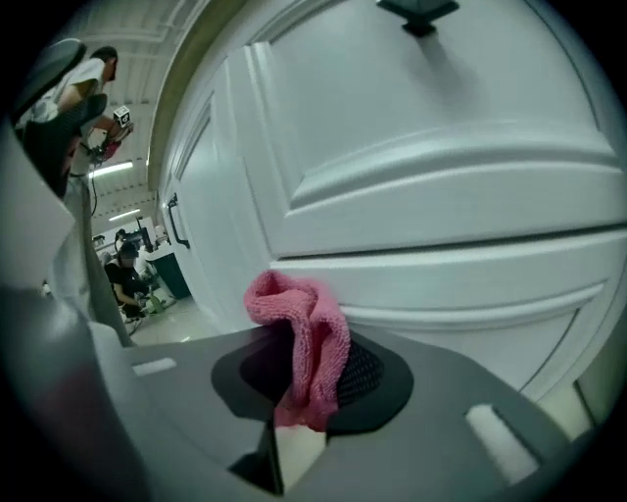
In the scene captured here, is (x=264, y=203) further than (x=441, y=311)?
Yes

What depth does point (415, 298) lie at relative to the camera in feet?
0.22

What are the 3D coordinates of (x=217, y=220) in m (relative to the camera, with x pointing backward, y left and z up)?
(-0.162, 0.121, 0.036)

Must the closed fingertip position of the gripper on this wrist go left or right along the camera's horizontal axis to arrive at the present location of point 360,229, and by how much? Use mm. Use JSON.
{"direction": "right", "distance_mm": 30}

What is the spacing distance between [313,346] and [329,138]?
0.381ft

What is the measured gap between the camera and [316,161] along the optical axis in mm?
77

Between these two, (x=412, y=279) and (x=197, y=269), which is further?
(x=197, y=269)

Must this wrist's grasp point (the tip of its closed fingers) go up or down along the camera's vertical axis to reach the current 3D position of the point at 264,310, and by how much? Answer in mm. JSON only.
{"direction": "up", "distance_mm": 20}

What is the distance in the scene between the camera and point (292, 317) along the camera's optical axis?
72 millimetres

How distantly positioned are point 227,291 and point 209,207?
0.14 m

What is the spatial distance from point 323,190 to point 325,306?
6.4cm

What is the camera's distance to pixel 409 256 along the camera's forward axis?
2.54 inches

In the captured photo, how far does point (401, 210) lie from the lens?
2.37 inches

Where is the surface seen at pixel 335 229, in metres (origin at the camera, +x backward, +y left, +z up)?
(-0.081, -0.012, 0.011)

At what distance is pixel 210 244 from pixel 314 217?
0.20 meters

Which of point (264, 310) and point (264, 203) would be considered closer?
point (264, 310)

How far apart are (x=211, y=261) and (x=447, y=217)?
0.29m

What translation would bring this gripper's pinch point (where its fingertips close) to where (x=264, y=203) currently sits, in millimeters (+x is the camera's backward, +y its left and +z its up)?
(-1, 32, 88)

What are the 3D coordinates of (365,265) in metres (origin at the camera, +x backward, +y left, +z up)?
(-0.076, -0.027, -0.008)

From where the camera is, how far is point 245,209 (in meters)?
0.12

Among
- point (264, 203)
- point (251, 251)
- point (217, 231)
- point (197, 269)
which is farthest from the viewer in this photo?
point (197, 269)

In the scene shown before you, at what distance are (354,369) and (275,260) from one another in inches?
3.81

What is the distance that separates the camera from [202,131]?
128mm

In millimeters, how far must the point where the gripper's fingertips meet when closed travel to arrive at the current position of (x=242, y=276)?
104

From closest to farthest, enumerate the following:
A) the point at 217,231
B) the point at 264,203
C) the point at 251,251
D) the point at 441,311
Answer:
1. the point at 441,311
2. the point at 264,203
3. the point at 251,251
4. the point at 217,231

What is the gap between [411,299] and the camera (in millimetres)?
67

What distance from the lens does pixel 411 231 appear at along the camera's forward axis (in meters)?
0.06
